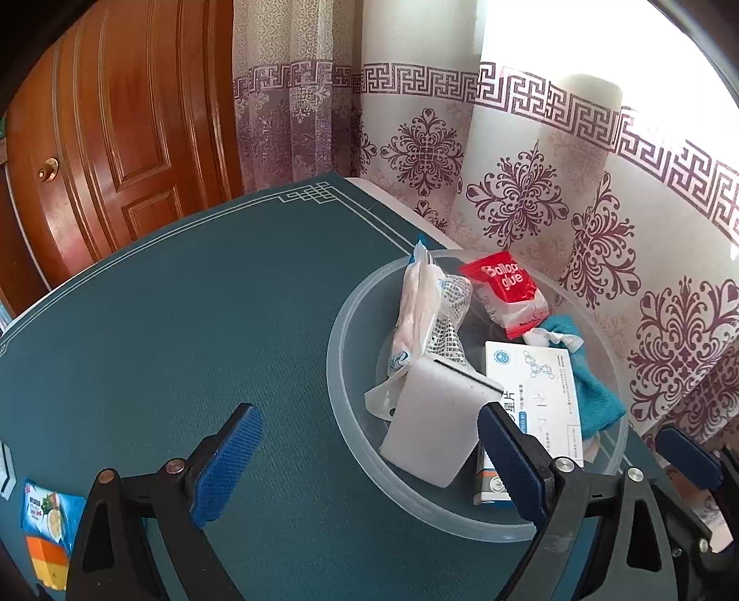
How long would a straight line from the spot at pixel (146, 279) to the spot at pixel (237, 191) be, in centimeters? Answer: Approximately 65.8 centimeters.
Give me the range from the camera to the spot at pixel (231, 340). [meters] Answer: Approximately 0.207 meters.
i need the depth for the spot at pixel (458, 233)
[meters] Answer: Approximately 0.308 meters.
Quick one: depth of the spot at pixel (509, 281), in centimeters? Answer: Approximately 20.1 centimeters.
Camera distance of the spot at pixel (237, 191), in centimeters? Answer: Approximately 76.4 centimeters.
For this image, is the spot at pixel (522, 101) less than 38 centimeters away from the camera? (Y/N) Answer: Y.
